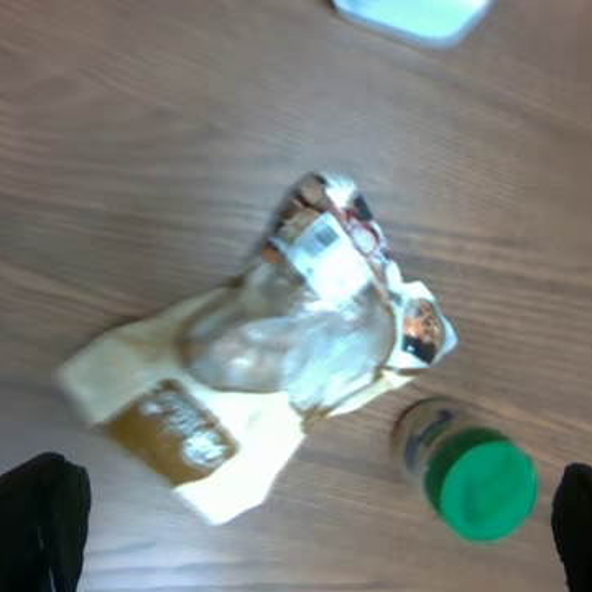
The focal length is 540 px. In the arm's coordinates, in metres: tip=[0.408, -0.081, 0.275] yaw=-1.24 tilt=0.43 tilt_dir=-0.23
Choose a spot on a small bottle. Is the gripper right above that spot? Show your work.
Small bottle: at (472, 471)
Spot straight below the gripper: (220, 310)
Offset right in the image ≈ 0.143 m
Offset up in the image ≈ -0.091 m
Image right, in the arm's axes = (cos(yaw), sin(yaw)) = (cos(-1.24), sin(-1.24)) = (0.325, -0.946)
Image up, in the arm's axes = (-sin(yaw), cos(yaw)) = (0.946, 0.325)
Move = offset right × image right + offset up × image up = 0.143 × (0.325, -0.946) + (-0.091) × (0.946, 0.325) = (-0.040, -0.165) m
Target = tip + move = (0.408, -0.081) + (-0.040, -0.165) = (0.368, -0.246) m
Distance to move = √((-0.040)² + (-0.165)²) = 0.170 m
Lined up (within 0.02 m)? 0.170 ≥ 0.02, so no
